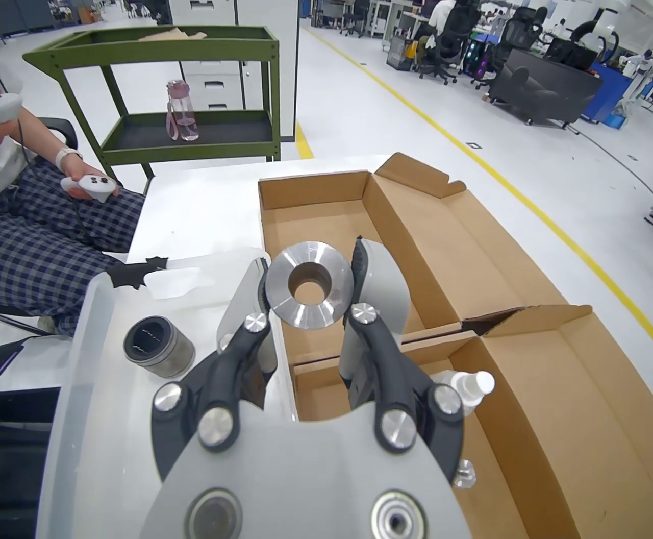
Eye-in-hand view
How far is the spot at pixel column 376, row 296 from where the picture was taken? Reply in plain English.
The spot at pixel column 376, row 296 is at a depth of 101 millimeters.

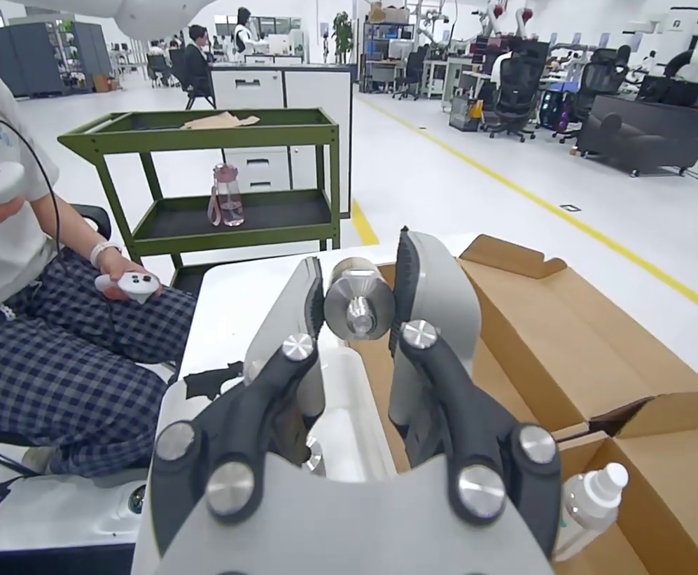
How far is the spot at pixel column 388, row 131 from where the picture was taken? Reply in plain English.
The spot at pixel column 388, row 131 is at a depth of 4091 millimeters.

